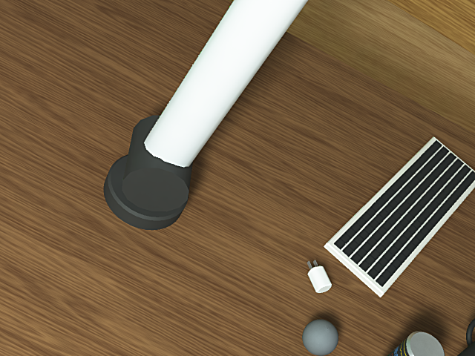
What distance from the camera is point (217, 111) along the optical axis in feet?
4.16

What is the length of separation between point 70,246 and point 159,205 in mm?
150

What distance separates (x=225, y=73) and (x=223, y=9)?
2.255ft

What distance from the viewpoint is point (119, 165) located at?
4.770 ft

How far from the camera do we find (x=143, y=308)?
1.35 meters

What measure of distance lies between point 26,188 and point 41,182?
0.088ft

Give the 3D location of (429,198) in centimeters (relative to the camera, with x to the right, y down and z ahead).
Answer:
(36.7, 3.9, 171.3)

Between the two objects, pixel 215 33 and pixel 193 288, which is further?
pixel 193 288

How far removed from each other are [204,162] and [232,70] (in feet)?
1.29

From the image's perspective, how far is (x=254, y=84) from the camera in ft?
5.75

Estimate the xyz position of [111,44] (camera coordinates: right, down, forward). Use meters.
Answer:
(-0.235, -0.251, 1.672)

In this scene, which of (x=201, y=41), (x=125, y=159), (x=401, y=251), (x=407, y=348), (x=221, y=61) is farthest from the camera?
(x=201, y=41)

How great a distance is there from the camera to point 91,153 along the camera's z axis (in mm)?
1493

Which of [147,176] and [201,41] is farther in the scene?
[201,41]

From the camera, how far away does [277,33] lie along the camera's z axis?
3.802 feet

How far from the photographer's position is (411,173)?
173.7 cm

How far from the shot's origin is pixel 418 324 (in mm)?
1530

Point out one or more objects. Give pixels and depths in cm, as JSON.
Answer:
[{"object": "plug", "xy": [318, 278], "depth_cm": 147.8}]
